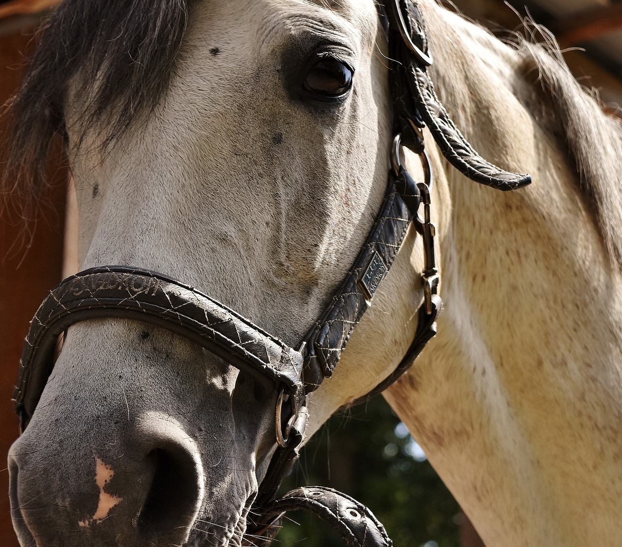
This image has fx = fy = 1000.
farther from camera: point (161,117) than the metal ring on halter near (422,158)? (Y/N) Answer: N
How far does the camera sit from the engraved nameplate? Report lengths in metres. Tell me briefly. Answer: Roughly 0.814 m.
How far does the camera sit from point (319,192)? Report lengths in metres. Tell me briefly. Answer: Roughly 0.794 m from the viewpoint.
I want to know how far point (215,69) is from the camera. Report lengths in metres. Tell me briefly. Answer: I'd estimate 0.780 m.
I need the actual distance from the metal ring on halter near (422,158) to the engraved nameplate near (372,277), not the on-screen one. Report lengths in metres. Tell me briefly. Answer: About 0.136 m, straight-line.
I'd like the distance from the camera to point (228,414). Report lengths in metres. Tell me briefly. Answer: The depth is 0.720 m.
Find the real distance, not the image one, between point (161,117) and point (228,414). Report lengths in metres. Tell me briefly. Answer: About 0.232 m.
